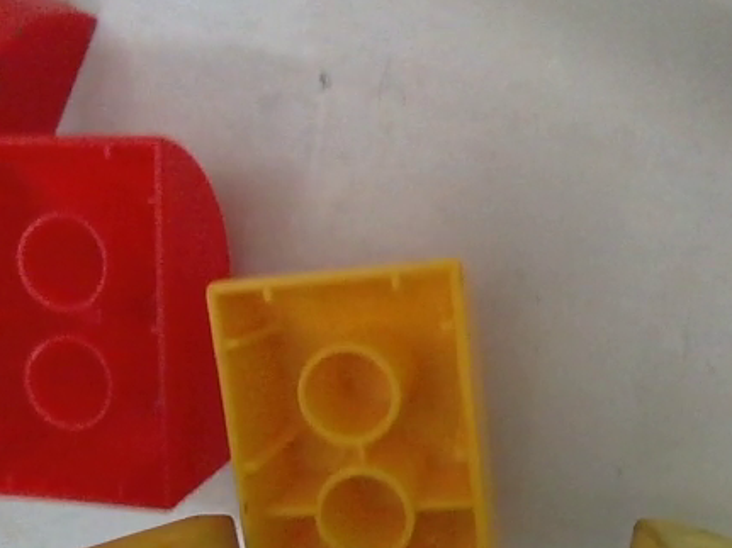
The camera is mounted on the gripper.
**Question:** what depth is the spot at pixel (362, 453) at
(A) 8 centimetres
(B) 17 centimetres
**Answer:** A

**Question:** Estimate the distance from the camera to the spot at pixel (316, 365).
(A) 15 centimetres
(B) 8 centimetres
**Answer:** B

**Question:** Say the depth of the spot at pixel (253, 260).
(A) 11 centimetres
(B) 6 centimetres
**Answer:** A

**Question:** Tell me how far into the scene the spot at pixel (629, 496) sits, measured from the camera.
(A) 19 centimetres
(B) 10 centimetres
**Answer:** B

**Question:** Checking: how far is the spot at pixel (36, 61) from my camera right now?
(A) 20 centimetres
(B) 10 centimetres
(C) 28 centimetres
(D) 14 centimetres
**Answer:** B

